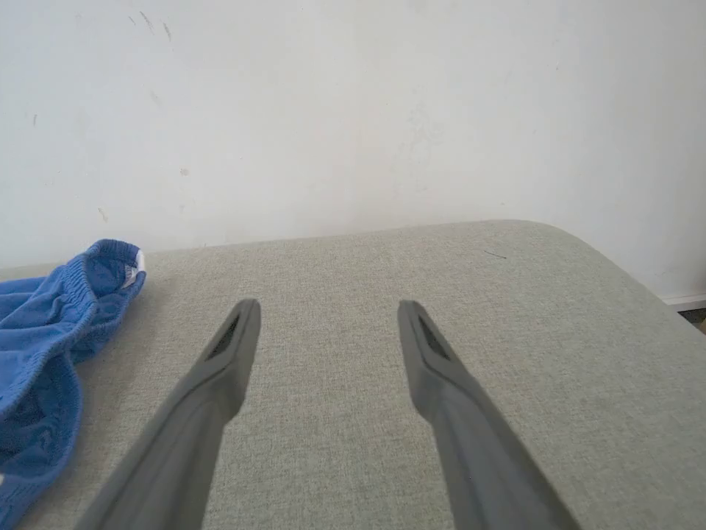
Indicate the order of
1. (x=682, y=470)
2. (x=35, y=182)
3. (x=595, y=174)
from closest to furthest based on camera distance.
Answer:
(x=682, y=470) < (x=35, y=182) < (x=595, y=174)

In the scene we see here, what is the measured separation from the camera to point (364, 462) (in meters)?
0.17

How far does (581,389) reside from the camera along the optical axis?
0.22 m

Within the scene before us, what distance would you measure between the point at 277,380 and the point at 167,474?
15.9cm

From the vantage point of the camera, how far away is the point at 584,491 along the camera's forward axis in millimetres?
166

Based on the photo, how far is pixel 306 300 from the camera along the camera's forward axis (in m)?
0.28

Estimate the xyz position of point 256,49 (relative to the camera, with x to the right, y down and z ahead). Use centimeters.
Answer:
(-10.4, -22.9, 37.7)

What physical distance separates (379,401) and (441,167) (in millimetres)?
366

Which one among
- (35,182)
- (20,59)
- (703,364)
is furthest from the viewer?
(35,182)

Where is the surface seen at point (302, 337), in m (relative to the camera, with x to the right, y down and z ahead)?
(-0.035, 0.049, 0.244)

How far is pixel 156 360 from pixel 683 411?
313 mm

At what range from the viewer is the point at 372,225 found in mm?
527

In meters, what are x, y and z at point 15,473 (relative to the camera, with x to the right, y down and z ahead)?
(-0.151, 0.094, 0.146)

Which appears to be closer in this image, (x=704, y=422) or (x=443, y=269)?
(x=704, y=422)

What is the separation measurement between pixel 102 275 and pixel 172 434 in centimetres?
23.0

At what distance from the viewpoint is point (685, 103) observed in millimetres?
483

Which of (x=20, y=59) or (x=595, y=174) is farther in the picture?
(x=595, y=174)

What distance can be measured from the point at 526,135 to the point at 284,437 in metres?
0.47

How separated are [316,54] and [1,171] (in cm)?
41.1

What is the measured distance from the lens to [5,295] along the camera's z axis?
237 mm

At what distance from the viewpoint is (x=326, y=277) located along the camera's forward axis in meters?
0.31

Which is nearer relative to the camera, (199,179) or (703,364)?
(703,364)

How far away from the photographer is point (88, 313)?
204mm
